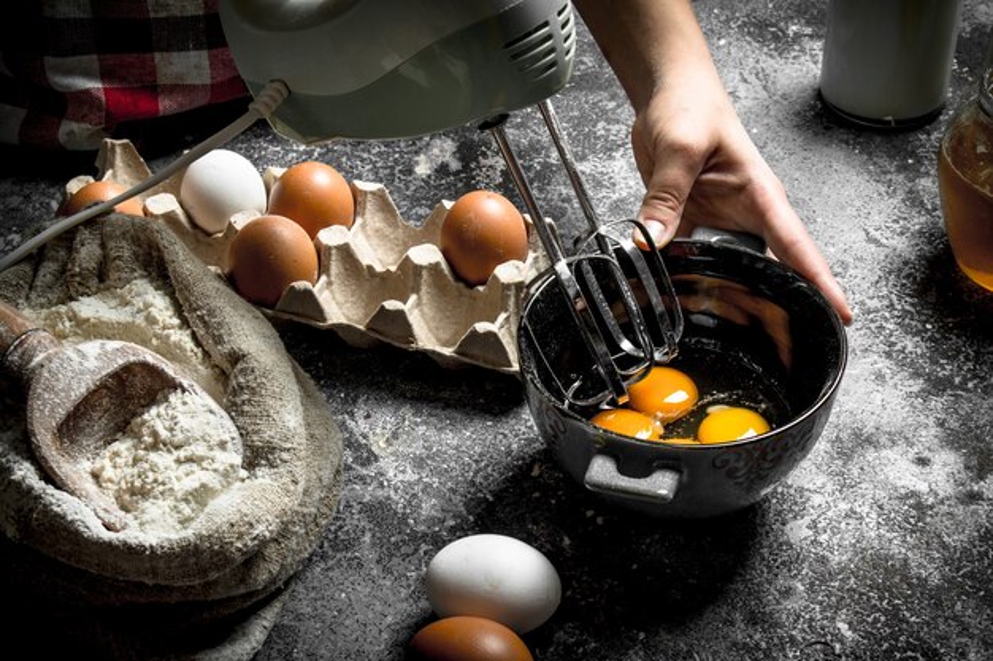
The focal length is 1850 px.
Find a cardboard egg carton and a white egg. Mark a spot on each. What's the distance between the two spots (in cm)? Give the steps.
Cardboard egg carton: pixel (367, 275), depth ~ 96.4 cm
White egg: pixel (494, 582), depth ~ 79.4 cm
Difference in the image plane ~ 15.2 cm
Depth difference = 96.4 - 79.4 = 17.0 cm
Straight-line distance = sqrt(difference in the image plane**2 + depth difference**2) = sqrt(15.2**2 + 17.0**2) = 22.8 cm
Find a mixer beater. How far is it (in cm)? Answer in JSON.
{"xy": [601, 284], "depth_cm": 87.1}
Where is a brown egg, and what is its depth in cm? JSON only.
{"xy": [483, 235], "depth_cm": 94.8}
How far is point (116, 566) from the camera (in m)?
0.789
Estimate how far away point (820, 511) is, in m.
0.855
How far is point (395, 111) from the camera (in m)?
0.720
